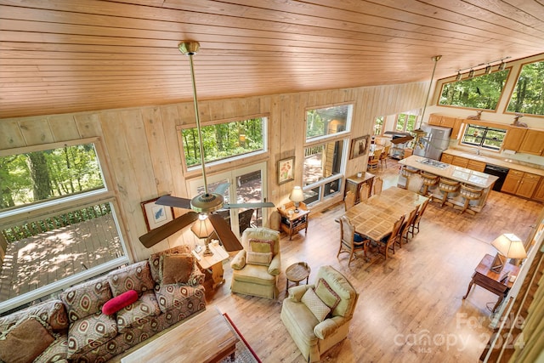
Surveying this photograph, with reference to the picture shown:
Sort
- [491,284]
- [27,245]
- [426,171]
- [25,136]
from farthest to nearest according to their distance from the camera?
[426,171] > [27,245] > [491,284] > [25,136]

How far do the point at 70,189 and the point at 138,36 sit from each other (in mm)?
3463

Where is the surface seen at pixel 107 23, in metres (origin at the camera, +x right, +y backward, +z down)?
(-0.83, -1.25, -0.80)

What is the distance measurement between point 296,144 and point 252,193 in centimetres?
188

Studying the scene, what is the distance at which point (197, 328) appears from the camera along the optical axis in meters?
3.43

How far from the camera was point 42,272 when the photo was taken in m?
4.62

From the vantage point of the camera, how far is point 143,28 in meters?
1.38

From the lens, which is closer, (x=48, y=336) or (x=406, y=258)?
(x=48, y=336)

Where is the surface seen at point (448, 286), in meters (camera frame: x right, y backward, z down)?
(3.33, -4.68, 1.97)

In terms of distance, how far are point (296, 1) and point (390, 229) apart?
465 centimetres

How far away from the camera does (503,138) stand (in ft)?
26.1

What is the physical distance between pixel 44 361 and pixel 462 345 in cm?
572

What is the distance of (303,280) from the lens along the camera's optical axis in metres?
4.33

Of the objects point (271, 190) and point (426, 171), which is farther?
point (426, 171)

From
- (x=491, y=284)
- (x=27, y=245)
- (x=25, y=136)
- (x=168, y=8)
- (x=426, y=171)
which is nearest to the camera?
(x=168, y=8)

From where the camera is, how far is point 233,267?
4.40m

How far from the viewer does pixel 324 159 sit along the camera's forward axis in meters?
7.31

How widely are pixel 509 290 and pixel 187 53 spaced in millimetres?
5450

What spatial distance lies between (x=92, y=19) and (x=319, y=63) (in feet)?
8.06

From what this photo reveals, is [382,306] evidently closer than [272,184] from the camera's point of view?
Yes

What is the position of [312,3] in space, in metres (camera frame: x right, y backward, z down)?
(0.24, -1.48, -1.06)

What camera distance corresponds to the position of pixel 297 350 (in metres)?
3.59

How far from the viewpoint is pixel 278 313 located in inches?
164
